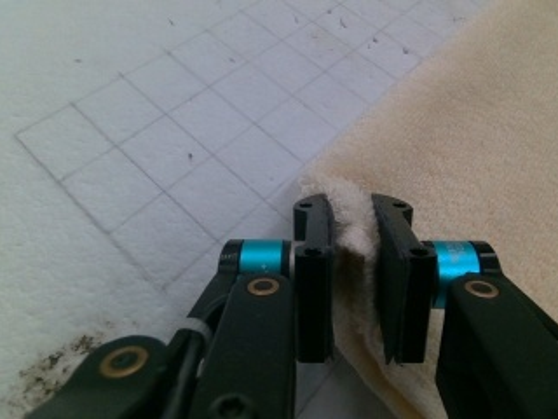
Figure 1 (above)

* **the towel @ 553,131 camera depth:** 141 millimeters
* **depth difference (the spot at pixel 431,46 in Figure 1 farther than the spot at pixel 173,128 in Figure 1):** 32 millimeters
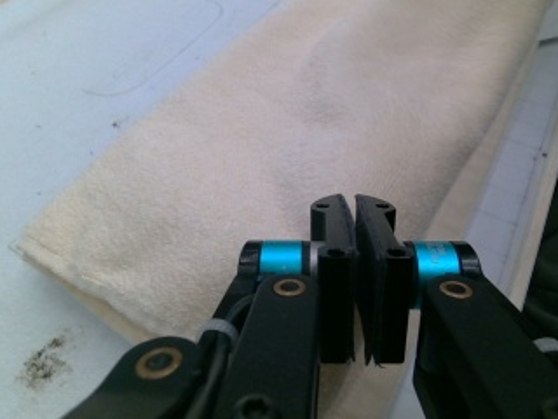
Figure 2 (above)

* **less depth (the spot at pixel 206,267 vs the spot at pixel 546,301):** the spot at pixel 206,267
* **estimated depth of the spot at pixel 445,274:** 75 millimeters
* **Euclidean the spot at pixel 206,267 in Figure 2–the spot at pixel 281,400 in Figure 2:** 133 millimeters
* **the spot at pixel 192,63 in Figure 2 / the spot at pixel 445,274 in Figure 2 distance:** 277 millimeters
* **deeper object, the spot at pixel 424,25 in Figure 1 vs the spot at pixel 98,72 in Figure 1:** the spot at pixel 424,25 in Figure 1
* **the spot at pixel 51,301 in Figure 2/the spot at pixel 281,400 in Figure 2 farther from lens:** the spot at pixel 51,301 in Figure 2
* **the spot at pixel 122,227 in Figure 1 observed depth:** 113 millimeters
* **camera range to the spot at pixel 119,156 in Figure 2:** 225 millimeters
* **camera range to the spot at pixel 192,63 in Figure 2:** 300 millimeters
